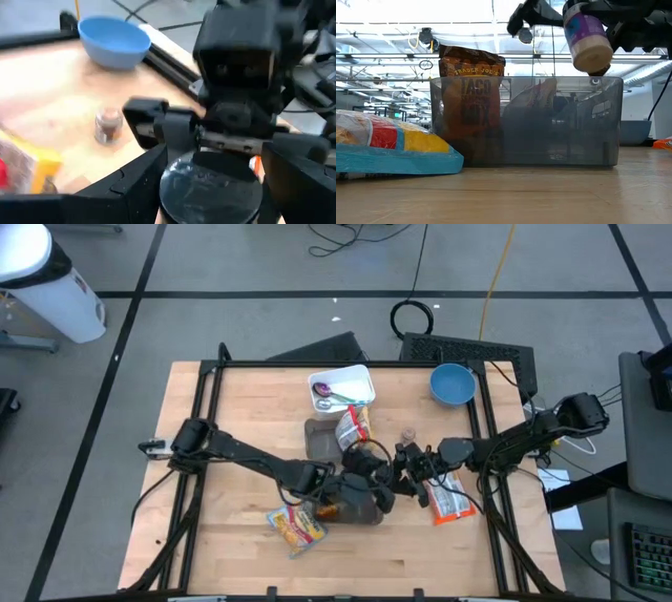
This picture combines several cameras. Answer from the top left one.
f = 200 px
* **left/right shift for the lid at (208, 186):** 4 millimeters left.
